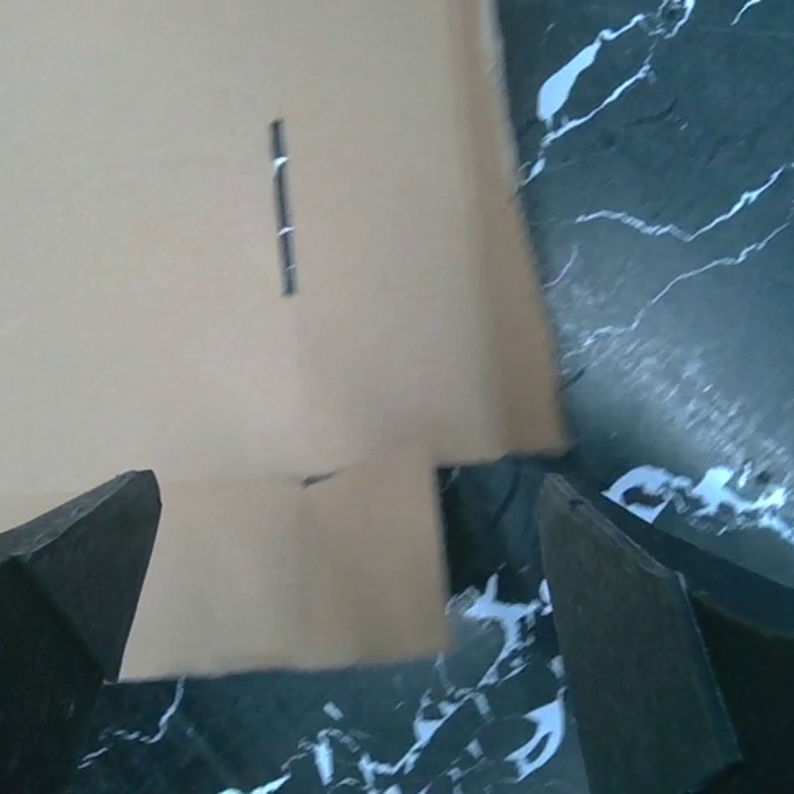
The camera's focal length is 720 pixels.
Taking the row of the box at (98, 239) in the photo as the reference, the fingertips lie below it.
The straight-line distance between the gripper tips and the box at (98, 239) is 16.3 cm.
